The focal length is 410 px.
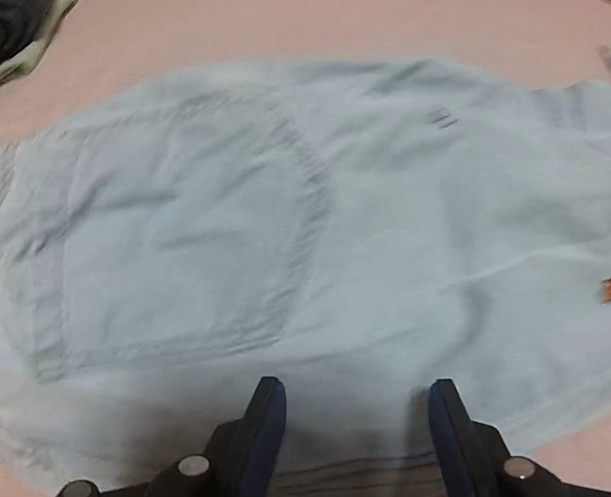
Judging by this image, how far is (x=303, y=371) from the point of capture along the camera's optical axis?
0.421 ft

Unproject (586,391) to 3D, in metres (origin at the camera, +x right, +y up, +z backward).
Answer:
(0.104, -0.052, -0.119)

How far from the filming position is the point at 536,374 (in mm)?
122

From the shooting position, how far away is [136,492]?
7.3 cm

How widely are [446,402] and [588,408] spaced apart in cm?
7.4

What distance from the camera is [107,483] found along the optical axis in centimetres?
11.1

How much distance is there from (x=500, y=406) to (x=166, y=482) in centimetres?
10.6

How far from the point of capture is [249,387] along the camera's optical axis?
12.7 cm

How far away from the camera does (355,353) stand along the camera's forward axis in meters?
0.130

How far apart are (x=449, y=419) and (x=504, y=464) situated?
0.021 meters

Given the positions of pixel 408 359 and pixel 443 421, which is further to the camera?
pixel 408 359

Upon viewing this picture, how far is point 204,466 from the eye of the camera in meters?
0.073

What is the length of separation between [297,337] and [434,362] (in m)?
0.047

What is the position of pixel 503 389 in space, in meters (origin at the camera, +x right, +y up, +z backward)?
(0.066, -0.047, -0.120)

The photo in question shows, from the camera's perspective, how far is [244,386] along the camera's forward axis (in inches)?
5.00

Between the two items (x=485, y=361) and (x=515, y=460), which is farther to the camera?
(x=485, y=361)

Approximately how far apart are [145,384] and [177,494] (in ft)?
0.231

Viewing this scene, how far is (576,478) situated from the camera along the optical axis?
0.105 m

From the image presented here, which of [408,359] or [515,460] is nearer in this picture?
[515,460]

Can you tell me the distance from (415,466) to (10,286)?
17.1 centimetres

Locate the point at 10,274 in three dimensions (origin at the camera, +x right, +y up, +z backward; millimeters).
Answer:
(-128, -7, -143)
